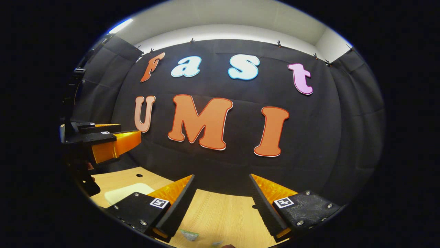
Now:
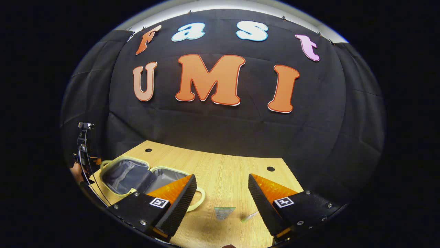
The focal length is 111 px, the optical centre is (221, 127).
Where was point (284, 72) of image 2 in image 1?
[272, 114]
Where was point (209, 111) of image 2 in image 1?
[197, 152]
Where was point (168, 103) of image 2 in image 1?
[161, 140]
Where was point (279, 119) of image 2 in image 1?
[266, 162]
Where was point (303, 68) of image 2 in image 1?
[293, 106]
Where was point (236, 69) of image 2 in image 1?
[224, 113]
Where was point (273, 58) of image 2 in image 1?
[261, 100]
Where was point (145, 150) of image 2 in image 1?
[137, 174]
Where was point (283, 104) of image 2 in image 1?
[270, 148]
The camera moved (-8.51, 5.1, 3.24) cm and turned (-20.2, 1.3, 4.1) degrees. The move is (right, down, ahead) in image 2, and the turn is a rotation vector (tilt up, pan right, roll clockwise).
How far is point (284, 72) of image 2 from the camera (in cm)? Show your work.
In image 1: (272, 114)
Lens distortion: too large to triangulate
Depth by eye ≈ 44.8 cm
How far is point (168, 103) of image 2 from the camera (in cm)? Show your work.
In image 1: (161, 140)
Lens distortion: too large to triangulate
Depth by eye ≈ 58.7 cm
